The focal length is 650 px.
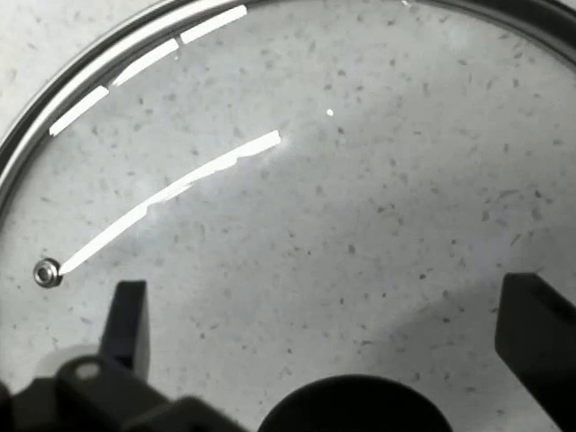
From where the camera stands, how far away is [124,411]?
97 millimetres

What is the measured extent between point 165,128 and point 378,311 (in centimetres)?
10.1

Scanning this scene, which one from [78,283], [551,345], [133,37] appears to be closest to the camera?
[551,345]

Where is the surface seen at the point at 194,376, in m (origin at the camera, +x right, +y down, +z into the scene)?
(-0.036, 0.062, 0.246)

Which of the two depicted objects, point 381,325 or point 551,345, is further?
point 381,325

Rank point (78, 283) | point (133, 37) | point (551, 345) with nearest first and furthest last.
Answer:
1. point (551, 345)
2. point (133, 37)
3. point (78, 283)

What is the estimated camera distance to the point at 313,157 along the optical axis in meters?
0.226

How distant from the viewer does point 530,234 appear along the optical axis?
23.8cm

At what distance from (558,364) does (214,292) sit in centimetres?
12.7

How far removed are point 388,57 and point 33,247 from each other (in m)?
0.140

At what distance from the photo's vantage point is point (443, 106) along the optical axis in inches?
8.83

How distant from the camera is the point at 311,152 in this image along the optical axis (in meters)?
0.225

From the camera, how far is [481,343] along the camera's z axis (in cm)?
24.9

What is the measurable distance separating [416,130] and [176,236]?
0.090 meters

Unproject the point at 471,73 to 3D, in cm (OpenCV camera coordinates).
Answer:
(5.9, -4.6, 22.2)

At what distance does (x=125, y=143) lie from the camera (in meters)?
0.220

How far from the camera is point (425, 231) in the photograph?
0.774 ft

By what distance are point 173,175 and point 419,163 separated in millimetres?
84

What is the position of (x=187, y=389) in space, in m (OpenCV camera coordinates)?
(-0.039, 0.067, 0.248)

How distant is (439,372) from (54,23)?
7.29 inches

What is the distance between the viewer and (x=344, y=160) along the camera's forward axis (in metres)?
0.227

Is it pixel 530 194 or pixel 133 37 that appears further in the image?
pixel 530 194

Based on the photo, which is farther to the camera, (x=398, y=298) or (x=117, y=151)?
(x=398, y=298)
